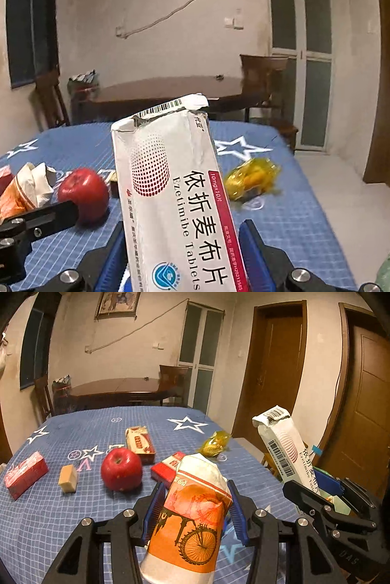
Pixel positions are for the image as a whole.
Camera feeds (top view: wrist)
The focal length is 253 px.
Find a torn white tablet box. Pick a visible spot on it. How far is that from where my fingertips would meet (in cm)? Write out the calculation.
Where the fingertips would meet: pixel (189, 237), depth ≈ 12.9 cm
Torn white tablet box: pixel (179, 225), depth ≈ 10.1 cm
Forward = object depth - fingertip depth = 10.1 - 12.9 = -2.8 cm
Right of the fingertips ≈ -0.4 cm
Down from the fingertips ≈ -1.3 cm
Total distance = √(forward² + right² + down²) = √((-2.8)² + (-0.4)² + (-1.3)²) = 3.1 cm
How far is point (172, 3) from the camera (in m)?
1.852
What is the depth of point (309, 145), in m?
2.283
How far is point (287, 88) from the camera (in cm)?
209.9
